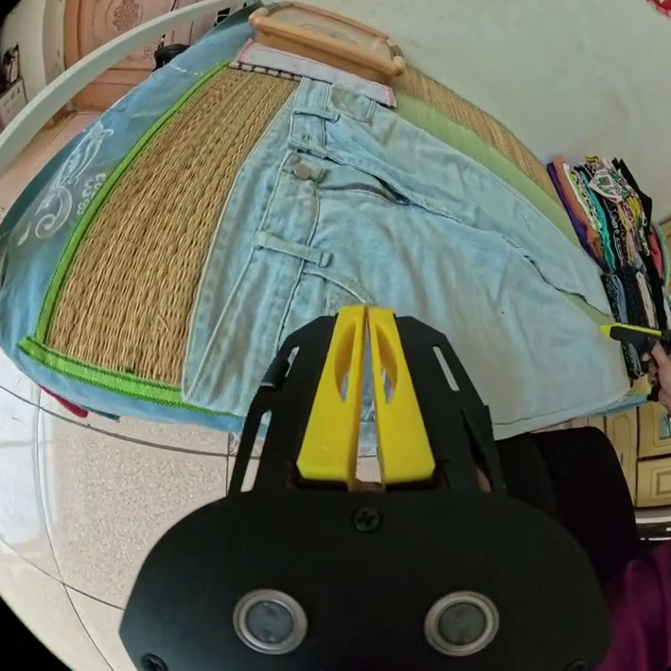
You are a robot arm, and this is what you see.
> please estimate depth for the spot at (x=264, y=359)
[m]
0.301m.
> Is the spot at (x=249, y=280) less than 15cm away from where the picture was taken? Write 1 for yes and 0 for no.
0
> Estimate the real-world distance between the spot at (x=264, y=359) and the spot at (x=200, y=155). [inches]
14.0in.
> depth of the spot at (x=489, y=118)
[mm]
934mm.
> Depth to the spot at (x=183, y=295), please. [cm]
29.5cm.
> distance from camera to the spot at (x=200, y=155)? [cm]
35.2cm.
